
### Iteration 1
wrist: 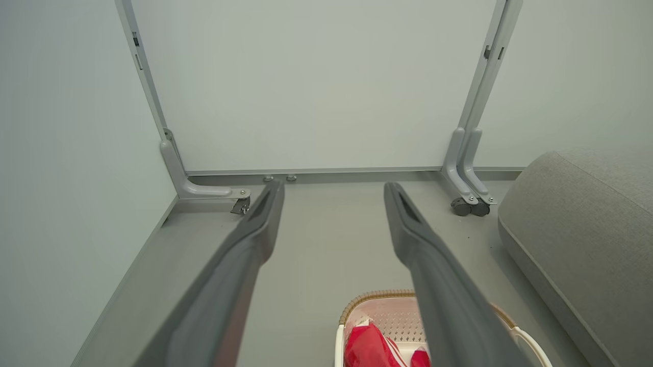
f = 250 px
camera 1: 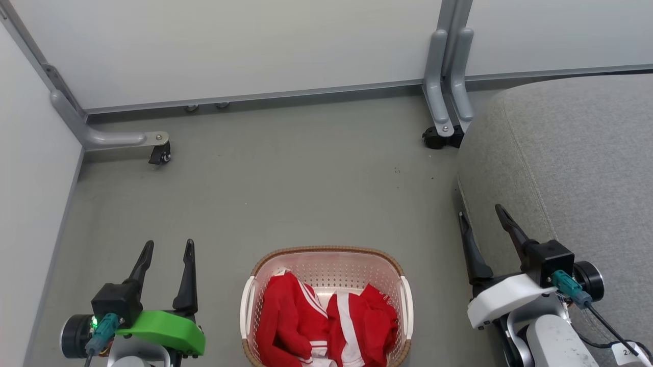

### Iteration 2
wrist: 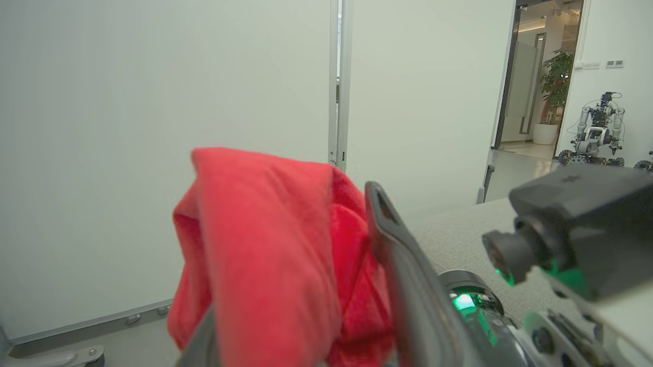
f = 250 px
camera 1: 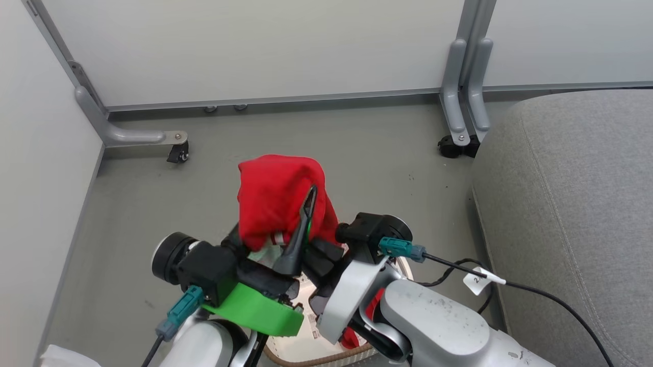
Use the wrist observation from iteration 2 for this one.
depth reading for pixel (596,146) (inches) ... 107.0
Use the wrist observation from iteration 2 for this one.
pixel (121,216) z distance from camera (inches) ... 25.3
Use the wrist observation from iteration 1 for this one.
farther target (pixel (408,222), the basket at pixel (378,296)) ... basket at pixel (378,296)
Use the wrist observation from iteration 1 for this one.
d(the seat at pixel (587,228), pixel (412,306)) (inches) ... 13.8
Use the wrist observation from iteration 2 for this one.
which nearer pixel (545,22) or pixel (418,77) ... pixel (418,77)
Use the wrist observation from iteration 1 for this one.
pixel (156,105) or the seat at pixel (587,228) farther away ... pixel (156,105)
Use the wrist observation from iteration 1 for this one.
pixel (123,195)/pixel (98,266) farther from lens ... pixel (123,195)
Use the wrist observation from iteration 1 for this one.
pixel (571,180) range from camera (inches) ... 19.1
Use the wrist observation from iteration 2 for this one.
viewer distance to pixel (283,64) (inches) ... 29.8
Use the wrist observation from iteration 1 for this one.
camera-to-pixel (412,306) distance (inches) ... 18.4
